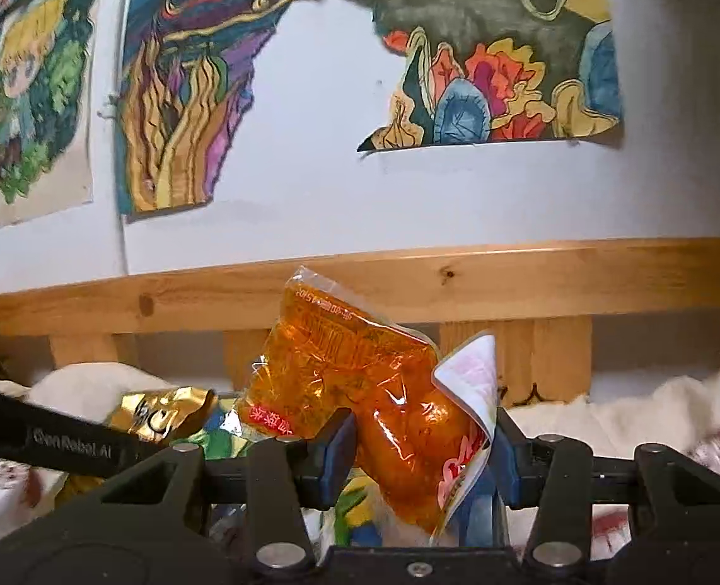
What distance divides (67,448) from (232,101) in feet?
1.268

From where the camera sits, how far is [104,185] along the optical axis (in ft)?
1.628

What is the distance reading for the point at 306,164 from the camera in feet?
1.420

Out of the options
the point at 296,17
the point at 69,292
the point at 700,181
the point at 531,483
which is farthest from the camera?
the point at 69,292

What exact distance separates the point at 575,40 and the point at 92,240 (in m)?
0.569

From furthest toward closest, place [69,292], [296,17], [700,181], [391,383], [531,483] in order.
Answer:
[69,292]
[296,17]
[700,181]
[391,383]
[531,483]

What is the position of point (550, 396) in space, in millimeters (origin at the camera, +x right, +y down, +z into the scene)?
(147, 81, 341)

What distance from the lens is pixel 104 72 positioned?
1.552 ft

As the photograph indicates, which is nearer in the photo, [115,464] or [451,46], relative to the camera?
[115,464]

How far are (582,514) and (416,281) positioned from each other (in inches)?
11.58

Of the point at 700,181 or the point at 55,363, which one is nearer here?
the point at 700,181

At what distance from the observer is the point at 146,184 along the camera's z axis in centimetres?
48.0

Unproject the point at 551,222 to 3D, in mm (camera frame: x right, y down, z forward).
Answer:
(165, -62, 383)

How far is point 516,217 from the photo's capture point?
0.391 meters

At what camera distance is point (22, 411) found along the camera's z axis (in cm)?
13.7

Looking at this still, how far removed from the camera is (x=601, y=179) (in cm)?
36.6

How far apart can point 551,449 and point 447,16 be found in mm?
403

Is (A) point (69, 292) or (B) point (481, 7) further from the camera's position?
(A) point (69, 292)

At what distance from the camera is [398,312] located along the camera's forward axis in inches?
14.18

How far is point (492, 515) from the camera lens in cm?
23.3

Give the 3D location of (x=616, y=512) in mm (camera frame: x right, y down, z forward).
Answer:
(133, 118, 203)

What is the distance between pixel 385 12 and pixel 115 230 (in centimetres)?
37.9

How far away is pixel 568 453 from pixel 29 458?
0.178m
